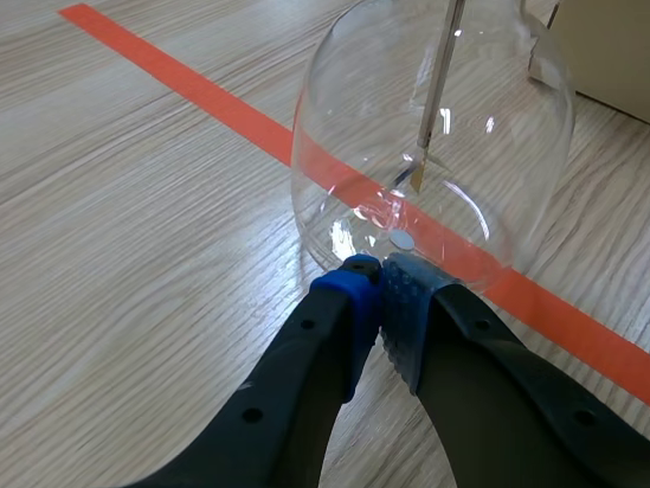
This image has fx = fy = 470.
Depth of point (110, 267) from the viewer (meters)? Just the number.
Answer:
0.192
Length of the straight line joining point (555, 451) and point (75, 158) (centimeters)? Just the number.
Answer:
23.8
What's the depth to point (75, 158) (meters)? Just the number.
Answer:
0.233
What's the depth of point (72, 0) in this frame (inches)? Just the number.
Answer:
13.3
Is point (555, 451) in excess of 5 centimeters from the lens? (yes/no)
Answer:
yes
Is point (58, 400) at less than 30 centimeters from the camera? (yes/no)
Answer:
yes
